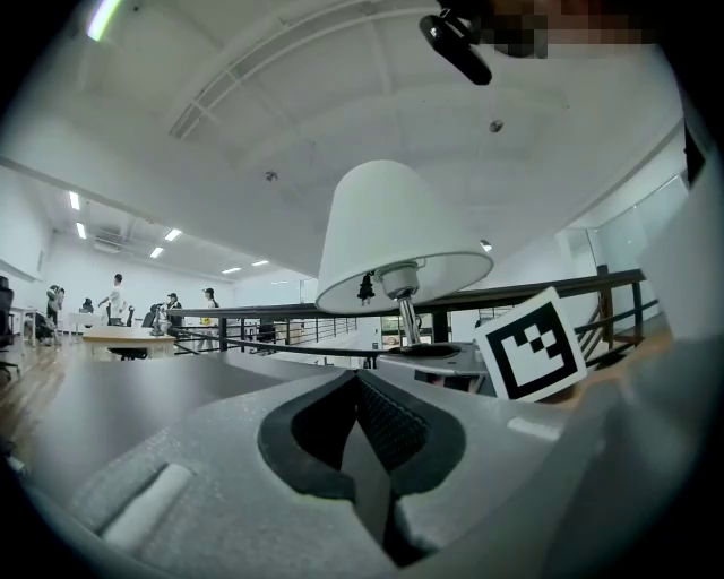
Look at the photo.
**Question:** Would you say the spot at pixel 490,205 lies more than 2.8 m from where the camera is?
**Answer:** Yes

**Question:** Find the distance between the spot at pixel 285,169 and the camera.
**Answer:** About 2.68 m

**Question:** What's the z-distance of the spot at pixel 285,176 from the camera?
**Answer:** About 2.88 m

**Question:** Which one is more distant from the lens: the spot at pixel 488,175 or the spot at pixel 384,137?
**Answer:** The spot at pixel 488,175

